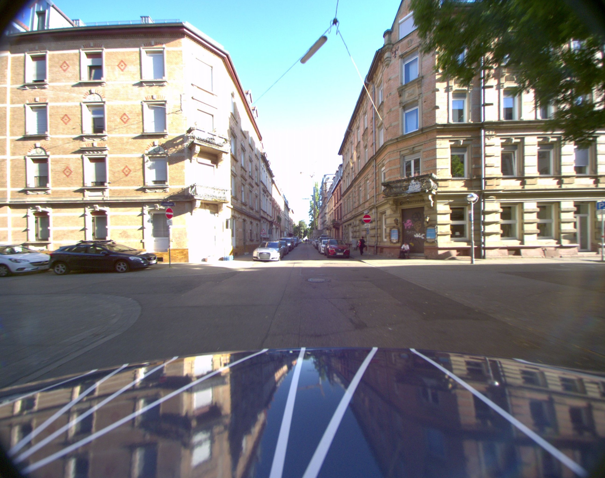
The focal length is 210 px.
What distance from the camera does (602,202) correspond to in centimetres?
1134

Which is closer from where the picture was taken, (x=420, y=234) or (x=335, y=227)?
(x=420, y=234)

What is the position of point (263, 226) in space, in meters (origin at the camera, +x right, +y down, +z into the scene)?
(-5.41, -1.96, 28.43)

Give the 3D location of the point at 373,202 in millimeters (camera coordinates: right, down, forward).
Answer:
(6060, -3422, 18473)

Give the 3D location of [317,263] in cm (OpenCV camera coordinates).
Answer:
(88, 139, 1324)

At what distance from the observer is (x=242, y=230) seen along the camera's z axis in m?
19.6

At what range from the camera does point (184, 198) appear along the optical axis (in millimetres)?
13402

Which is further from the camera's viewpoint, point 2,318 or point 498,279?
point 498,279

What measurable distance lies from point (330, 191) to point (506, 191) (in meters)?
36.7

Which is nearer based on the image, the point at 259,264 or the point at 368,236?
the point at 259,264

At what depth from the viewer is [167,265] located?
1312 centimetres

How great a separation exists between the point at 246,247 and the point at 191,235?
25.4ft

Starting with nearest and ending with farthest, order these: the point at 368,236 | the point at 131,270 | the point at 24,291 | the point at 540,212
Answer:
the point at 24,291, the point at 131,270, the point at 540,212, the point at 368,236

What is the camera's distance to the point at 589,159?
13.3 meters

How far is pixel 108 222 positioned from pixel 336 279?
1491 cm

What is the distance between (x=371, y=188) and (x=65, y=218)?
22141 mm

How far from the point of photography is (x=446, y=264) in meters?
11.1

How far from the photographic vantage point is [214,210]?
14549 mm

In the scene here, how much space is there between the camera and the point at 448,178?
43.3ft

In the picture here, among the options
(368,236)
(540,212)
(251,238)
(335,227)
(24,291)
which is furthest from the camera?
(335,227)

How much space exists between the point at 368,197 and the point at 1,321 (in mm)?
21856

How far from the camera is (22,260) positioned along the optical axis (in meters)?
10.0

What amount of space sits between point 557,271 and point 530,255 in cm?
568
